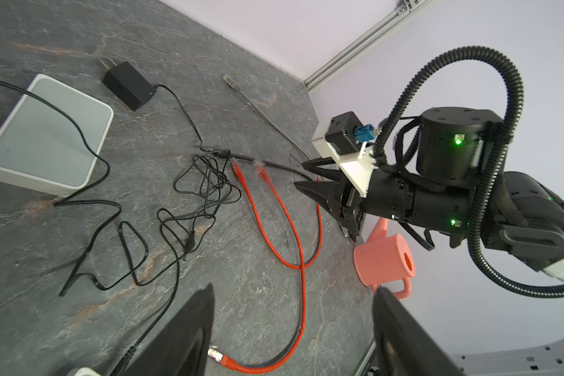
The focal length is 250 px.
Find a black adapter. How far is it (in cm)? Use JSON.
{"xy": [125, 81], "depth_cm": 31.5}
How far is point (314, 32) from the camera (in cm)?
73.0
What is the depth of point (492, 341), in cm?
63.7
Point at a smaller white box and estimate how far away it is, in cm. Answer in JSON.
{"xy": [38, 156], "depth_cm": 22.3}
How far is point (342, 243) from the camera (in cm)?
62.6
